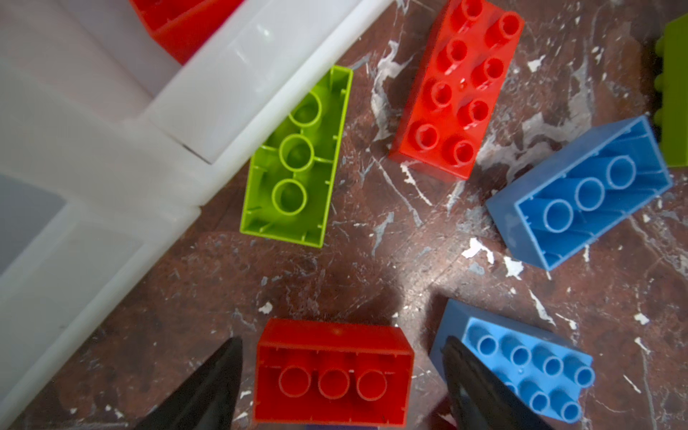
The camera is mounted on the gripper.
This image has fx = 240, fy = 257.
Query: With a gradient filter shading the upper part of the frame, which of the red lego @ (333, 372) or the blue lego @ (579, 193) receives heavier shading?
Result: The blue lego.
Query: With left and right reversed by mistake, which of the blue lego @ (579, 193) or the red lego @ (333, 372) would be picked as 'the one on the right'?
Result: The red lego.
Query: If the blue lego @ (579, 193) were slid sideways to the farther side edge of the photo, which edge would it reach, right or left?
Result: Left.
